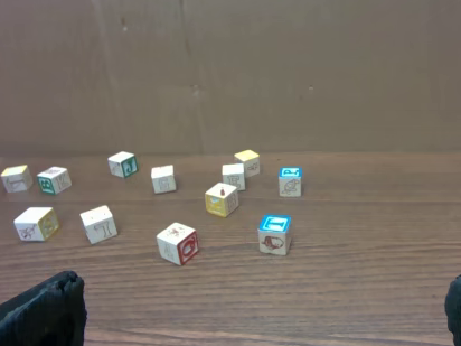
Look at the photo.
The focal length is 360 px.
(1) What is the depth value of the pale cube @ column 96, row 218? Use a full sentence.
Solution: From where the picture was taken, the pale cube @ column 96, row 218 is about 16.7 in away.
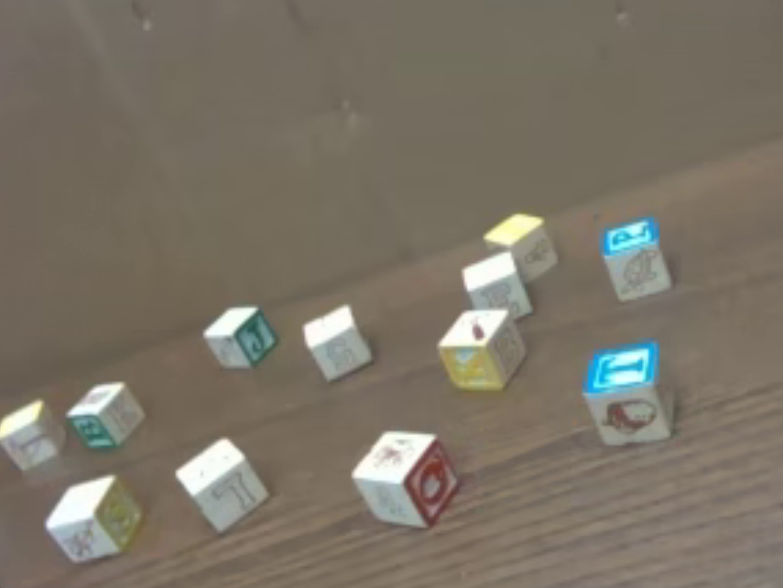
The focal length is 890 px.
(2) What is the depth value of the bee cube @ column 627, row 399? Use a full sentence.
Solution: From where the picture was taken, the bee cube @ column 627, row 399 is about 14.7 in away.
